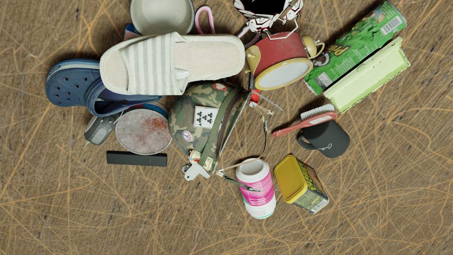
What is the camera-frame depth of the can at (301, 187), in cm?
85.9
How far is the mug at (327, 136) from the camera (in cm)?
81.5
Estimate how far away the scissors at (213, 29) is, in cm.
67.7
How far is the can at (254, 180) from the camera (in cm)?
88.0
